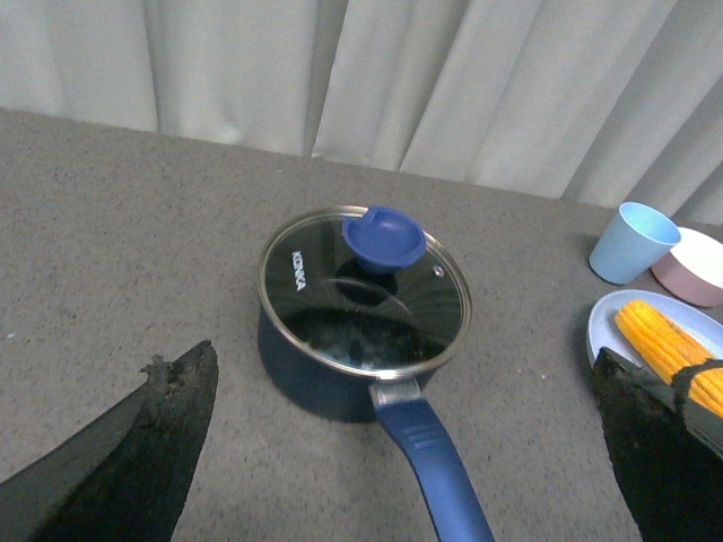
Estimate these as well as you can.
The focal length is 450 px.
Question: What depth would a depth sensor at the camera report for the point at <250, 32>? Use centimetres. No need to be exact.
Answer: Around 48 cm.

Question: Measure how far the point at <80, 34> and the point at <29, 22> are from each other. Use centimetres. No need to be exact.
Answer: Around 5 cm.

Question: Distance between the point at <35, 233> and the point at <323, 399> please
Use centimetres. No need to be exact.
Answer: Around 32 cm.

